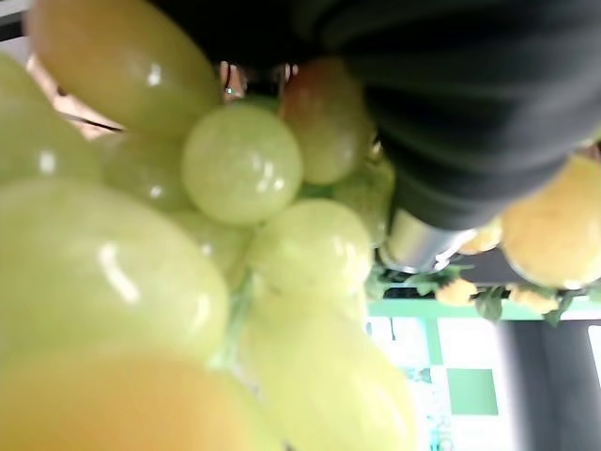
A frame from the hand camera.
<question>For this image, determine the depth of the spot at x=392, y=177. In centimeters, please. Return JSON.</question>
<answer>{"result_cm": 7.5}</answer>
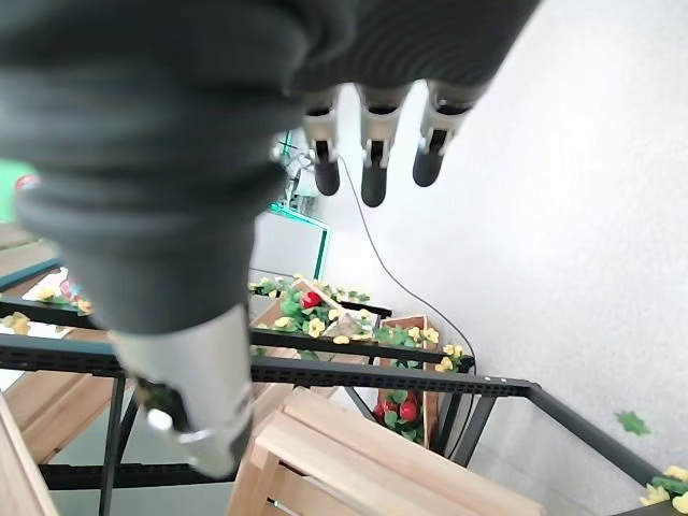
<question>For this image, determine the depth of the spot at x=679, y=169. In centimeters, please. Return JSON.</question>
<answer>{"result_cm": 57.3}</answer>
